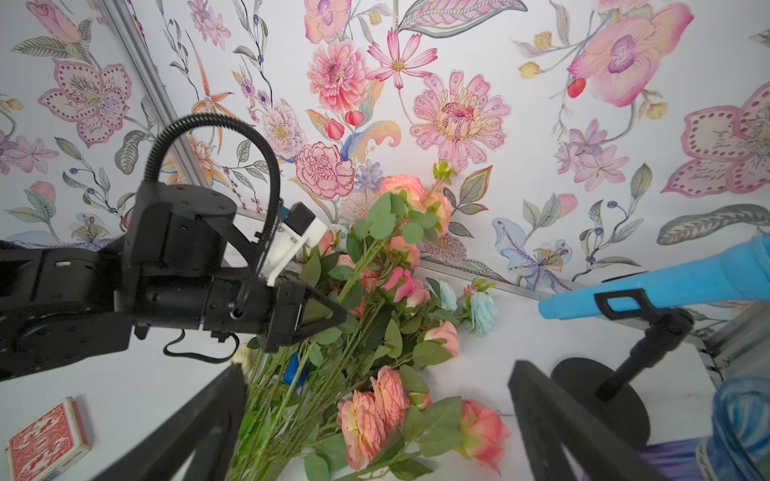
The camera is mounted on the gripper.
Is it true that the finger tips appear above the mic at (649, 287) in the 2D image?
No.

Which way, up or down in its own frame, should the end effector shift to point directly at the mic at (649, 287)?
Move down.

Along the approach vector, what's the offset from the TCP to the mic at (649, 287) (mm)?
Around 152mm to go.

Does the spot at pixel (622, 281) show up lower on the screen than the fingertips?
No.

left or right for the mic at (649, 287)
My answer: right.

